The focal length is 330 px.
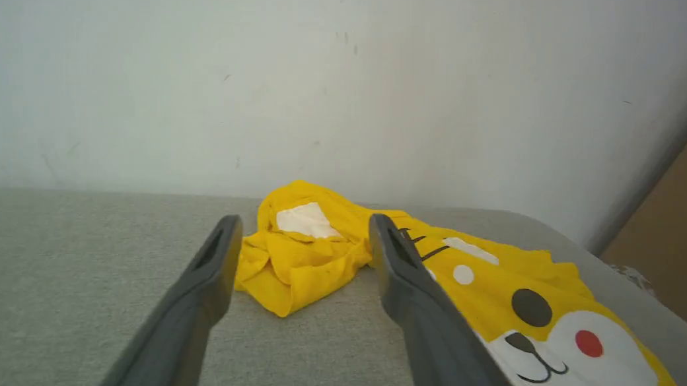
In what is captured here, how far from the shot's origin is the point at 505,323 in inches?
11.21

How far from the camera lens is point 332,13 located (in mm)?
424

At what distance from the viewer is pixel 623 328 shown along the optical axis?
293mm

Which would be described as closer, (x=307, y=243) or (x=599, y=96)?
(x=307, y=243)

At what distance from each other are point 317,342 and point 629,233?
98.7cm

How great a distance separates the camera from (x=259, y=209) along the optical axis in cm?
35.3

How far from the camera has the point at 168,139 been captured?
0.442 metres

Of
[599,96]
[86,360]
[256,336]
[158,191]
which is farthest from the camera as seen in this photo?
[599,96]

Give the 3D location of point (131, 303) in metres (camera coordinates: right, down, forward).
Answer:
(-0.145, 0.076, 0.212)

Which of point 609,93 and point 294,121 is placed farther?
point 609,93

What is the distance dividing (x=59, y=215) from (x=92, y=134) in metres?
0.179

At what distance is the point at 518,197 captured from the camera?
0.741 meters

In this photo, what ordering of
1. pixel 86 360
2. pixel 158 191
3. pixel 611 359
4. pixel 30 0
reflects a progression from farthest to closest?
pixel 158 191 > pixel 30 0 > pixel 611 359 > pixel 86 360

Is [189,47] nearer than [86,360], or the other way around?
[86,360]

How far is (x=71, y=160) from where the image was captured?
413 millimetres

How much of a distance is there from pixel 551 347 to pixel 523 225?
1.083ft

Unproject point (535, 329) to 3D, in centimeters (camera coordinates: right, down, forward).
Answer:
(16.0, 11.4, 28.6)

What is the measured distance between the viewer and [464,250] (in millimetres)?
346

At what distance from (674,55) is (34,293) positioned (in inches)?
41.47

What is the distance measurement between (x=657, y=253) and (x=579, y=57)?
1.746 ft

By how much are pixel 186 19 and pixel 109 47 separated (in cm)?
10.0

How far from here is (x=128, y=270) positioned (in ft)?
0.779

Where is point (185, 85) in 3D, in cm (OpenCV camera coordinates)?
(-21.2, -14.4, 41.2)
